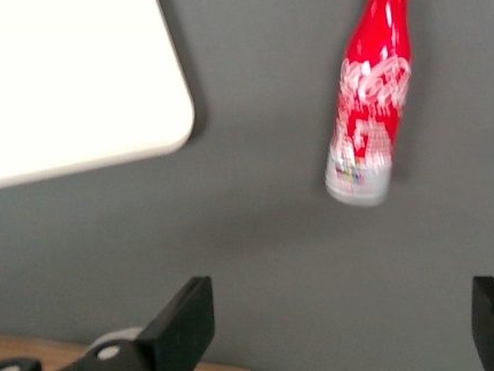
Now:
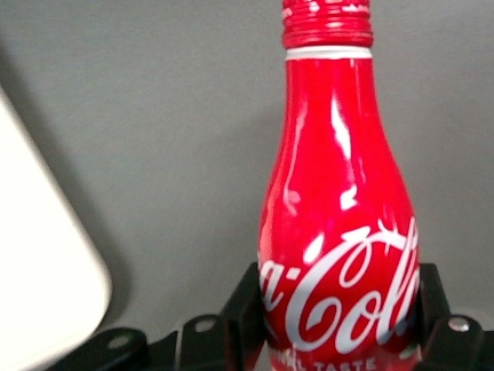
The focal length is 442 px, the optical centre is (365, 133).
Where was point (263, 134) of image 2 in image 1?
[320, 47]
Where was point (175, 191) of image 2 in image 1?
[248, 75]
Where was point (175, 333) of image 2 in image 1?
on the gripper
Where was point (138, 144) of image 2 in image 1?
[229, 35]
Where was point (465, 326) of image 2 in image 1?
on the gripper
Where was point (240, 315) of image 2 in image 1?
on the gripper
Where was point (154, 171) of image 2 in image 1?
[237, 57]
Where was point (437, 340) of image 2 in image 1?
on the gripper
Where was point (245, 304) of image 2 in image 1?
on the gripper
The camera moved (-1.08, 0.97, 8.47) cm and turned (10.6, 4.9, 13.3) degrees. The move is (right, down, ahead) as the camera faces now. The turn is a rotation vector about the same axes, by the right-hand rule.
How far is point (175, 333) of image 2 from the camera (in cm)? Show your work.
In image 1: it moves with the camera, so can't triangulate
Depth by eye ~ 10.8 cm
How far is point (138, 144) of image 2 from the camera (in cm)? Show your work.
In image 1: (229, 35)
Lens distortion: small
Without the rotation = (229, 35) rotated by (-10.6, -4.9, -13.3) degrees = (179, 154)
Parallax in x = 179 - 138 = 41 px
Pixels from centre = 179 - 365 = -186 px
Depth = (focal length * move right - pixels from centre * move ahead) / parallax = (442 * (-1.08) - (-186) * 8.47) / 41 = (-477.36 - (-1575.42)) / 41 = 1098.06 / 41 = 26.8 cm
